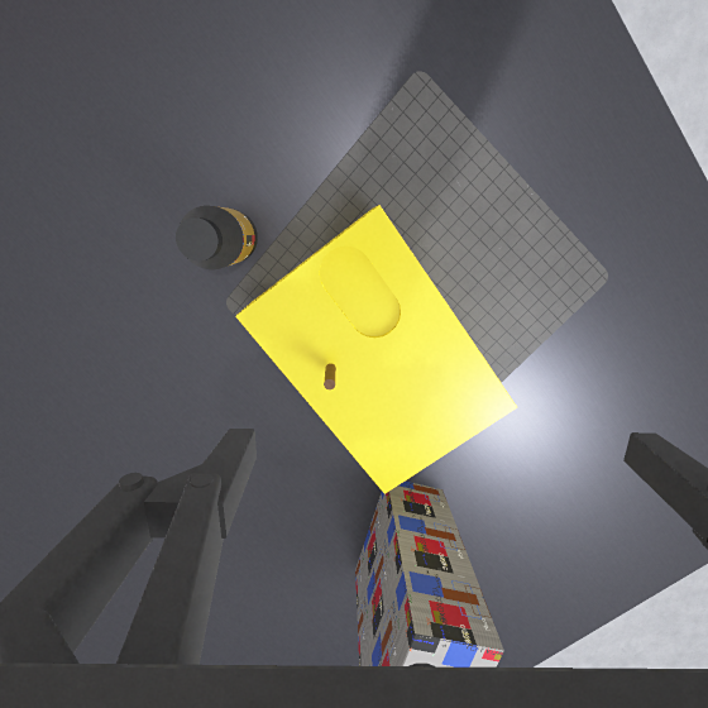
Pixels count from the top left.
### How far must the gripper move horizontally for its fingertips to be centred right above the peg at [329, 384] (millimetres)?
69 mm

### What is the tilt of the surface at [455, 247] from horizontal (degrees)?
0 degrees

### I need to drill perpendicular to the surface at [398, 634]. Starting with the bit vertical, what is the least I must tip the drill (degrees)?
90 degrees

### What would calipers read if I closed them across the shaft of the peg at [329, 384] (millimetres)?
9 mm

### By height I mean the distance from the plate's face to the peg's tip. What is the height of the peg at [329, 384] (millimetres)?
39 mm

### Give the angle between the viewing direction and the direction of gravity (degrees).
17 degrees

